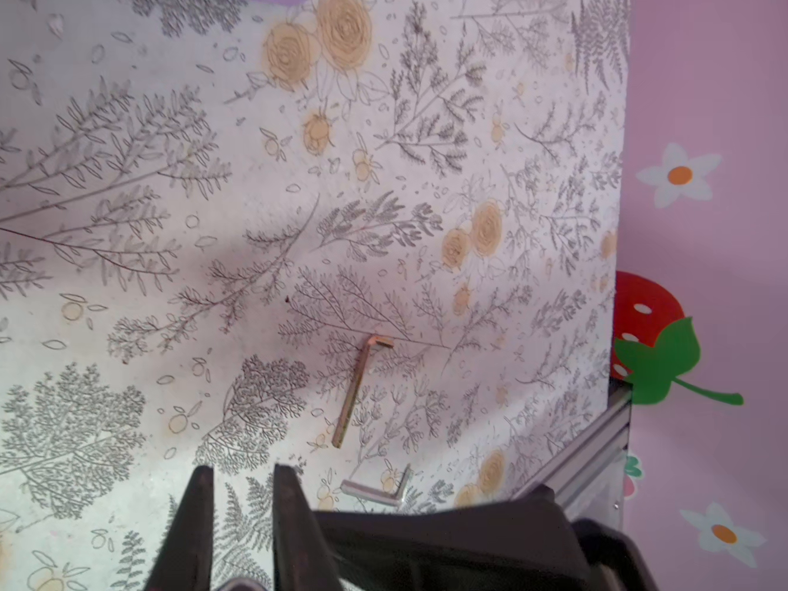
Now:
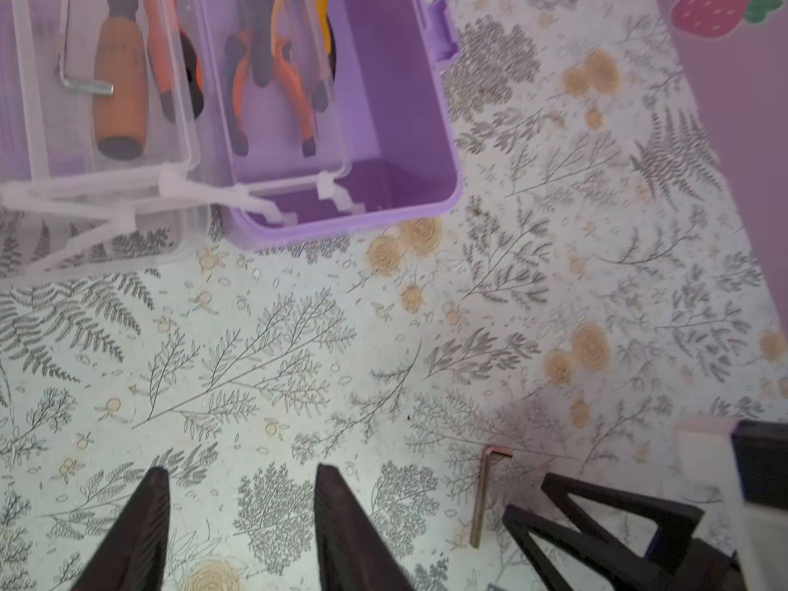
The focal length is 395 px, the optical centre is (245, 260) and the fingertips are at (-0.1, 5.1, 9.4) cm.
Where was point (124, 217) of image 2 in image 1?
out of view
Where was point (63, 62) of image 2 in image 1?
out of view
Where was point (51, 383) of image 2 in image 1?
out of view
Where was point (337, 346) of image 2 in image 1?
[199, 187]
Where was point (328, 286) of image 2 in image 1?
[195, 85]
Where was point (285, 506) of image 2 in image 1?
[91, 425]
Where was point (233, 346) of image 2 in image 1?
out of view
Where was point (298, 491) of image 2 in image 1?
[114, 402]
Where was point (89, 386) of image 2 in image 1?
out of view
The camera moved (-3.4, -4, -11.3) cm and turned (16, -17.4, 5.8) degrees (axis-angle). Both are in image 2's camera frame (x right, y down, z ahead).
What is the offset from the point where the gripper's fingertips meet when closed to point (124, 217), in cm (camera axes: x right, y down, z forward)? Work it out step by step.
In image 1: out of view, so can't triangulate
Estimated depth ≈ 18.6 cm
Right of the camera = (x - centre x) · depth / focal length = (124 - 245) · 18.6 / 395 = -5.7 cm
Down from the camera = (y - centre y) · depth / focal length = (217 - 260) · 18.6 / 395 = -2.0 cm
From the fingertips = (right, down, depth) - fingertips = (-5.7, -2.0, 18.6) - (-0.1, 5.1, 9.4) = (-5.6, -7.1, 9.2) cm
Is that point where the fingertips would close? no
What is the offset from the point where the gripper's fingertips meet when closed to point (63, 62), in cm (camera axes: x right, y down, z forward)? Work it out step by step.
In image 1: out of view, so can't triangulate
Estimated depth ≈ 17.5 cm
Right of the camera ≈ -8.0 cm
Down from the camera ≈ -8.2 cm
From the fingertips = (right, down, depth) - fingertips = (-8.0, -8.2, 17.5) - (-0.1, 5.1, 9.4) = (-7.9, -13.3, 8.1) cm
Is that point where the fingertips would close? no
